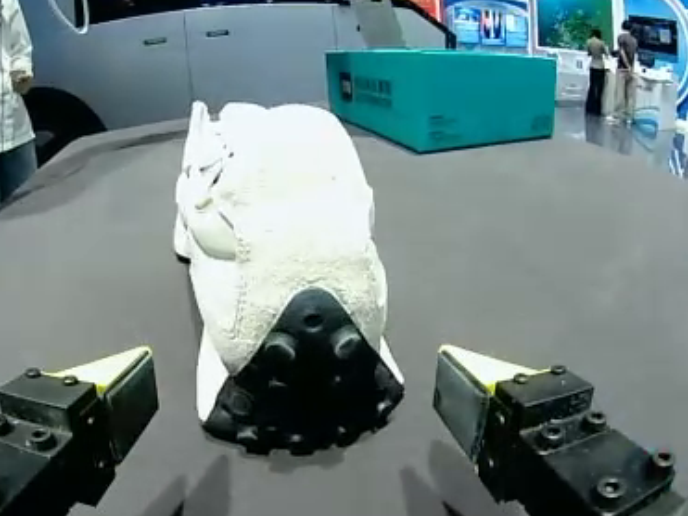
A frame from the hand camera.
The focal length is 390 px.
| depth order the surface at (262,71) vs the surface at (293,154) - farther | surface at (262,71) |
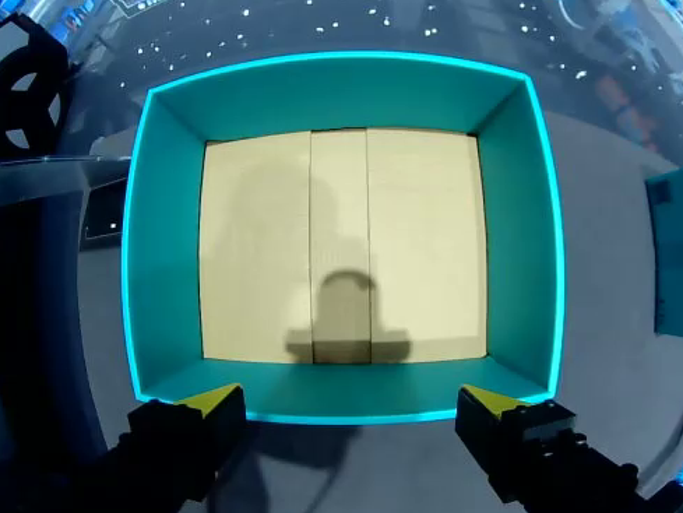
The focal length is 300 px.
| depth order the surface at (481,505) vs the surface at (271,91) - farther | surface at (481,505) |
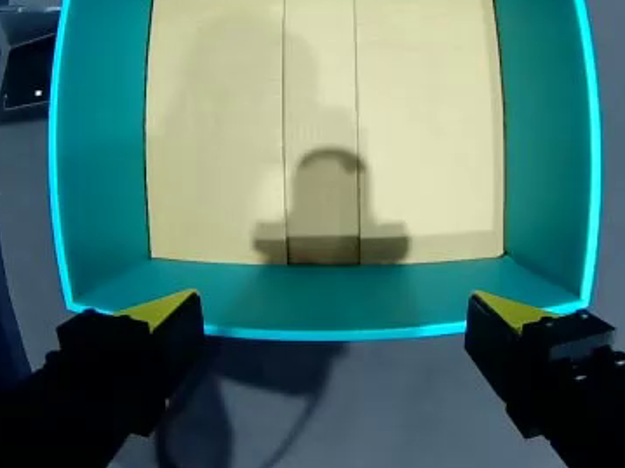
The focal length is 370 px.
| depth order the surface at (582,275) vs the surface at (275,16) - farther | surface at (275,16) |
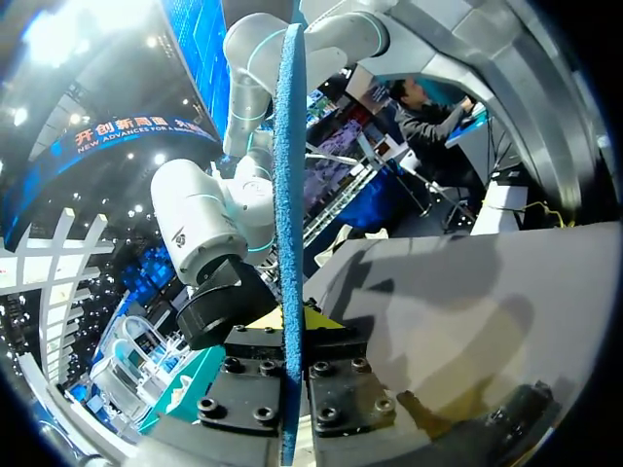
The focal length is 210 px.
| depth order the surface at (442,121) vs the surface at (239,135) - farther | surface at (442,121) |
